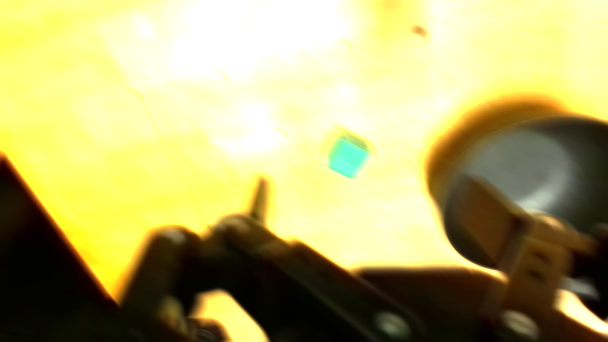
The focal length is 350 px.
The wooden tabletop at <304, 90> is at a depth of 0.393m.
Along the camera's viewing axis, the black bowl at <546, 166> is 0.399m out.
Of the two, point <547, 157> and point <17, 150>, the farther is point <17, 150>.
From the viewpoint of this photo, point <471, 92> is 0.374m away.
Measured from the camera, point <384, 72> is 0.374m away.
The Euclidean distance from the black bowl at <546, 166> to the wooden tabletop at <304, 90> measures 0.290m.
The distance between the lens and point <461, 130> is 0.394m.
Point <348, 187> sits 0.445m from the camera.
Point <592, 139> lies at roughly 0.355m from the camera.
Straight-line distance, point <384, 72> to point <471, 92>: 0.096m.
